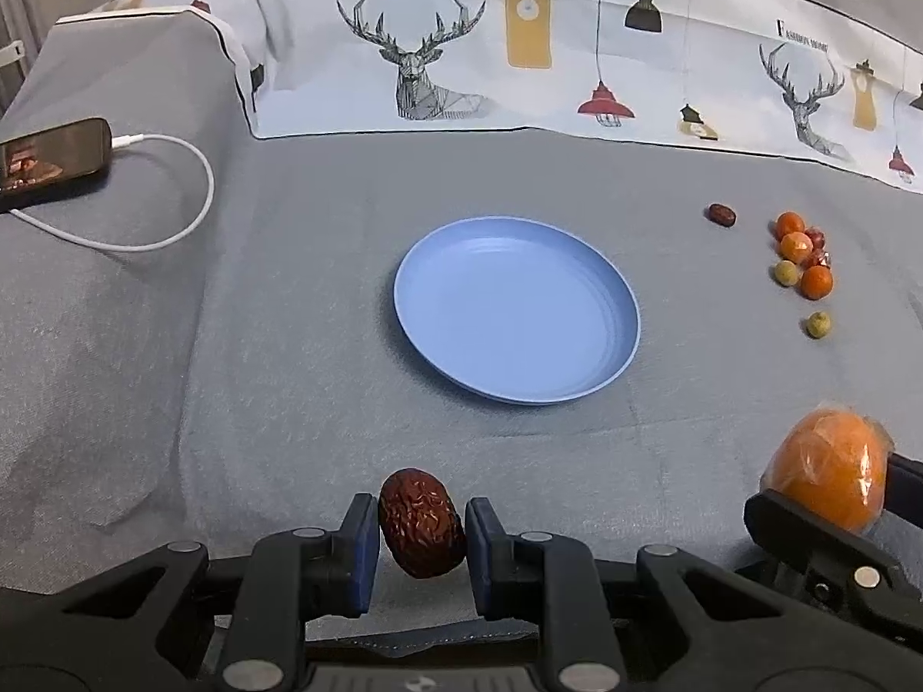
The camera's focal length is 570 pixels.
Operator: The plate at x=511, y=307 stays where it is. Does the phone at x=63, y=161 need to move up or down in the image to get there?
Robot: down
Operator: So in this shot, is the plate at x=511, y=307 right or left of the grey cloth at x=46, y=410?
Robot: right
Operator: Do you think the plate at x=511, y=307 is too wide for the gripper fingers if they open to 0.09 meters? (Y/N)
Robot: Y
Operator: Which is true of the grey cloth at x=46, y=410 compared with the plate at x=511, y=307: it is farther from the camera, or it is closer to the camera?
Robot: closer
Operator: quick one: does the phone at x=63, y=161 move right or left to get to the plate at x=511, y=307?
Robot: right
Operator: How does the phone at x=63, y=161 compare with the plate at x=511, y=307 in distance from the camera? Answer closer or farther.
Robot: closer
